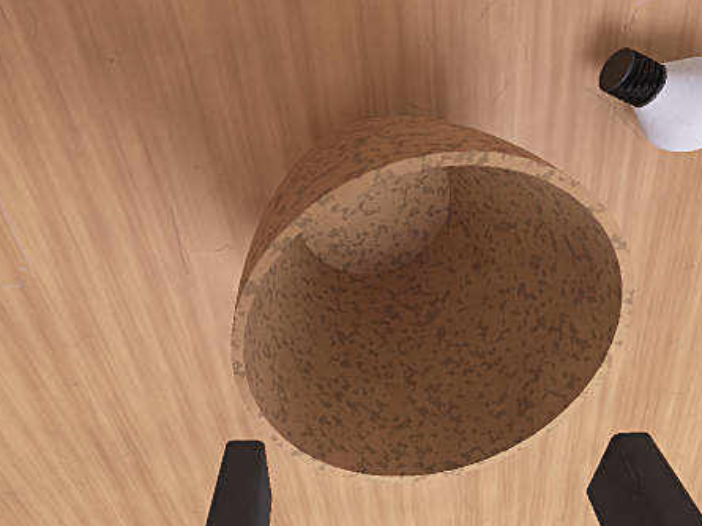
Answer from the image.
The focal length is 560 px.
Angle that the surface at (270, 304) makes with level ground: 78°
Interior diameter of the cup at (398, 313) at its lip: 78 mm
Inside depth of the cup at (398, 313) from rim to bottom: 73 mm
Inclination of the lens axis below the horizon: 60°
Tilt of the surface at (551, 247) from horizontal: 81°
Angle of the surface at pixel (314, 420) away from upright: 6°
